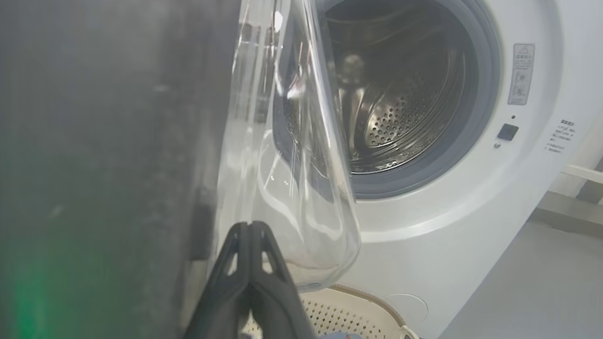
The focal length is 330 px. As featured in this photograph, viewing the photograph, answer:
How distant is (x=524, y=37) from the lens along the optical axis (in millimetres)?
443

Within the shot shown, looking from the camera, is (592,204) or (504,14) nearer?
(504,14)

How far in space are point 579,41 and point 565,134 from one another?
12.2 cm

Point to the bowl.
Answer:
[298, 141]

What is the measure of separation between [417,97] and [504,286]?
0.703m

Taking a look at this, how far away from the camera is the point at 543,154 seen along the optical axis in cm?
49.6

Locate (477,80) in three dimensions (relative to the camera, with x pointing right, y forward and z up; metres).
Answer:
(0.233, 0.468, 0.118)

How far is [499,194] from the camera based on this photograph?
526mm

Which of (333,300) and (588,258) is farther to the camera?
(588,258)

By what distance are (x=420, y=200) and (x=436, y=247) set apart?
0.288 feet

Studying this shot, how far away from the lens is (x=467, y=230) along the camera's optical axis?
0.557 m

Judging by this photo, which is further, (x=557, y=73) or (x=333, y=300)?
(x=333, y=300)

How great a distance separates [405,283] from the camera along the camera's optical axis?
60.9 cm

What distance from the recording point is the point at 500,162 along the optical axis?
52.0cm

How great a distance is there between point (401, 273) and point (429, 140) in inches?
9.38

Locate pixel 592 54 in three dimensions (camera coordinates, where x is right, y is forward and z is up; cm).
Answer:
(35.6, 43.7, 14.1)

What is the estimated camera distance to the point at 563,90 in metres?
0.458

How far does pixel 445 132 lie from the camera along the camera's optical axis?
512mm
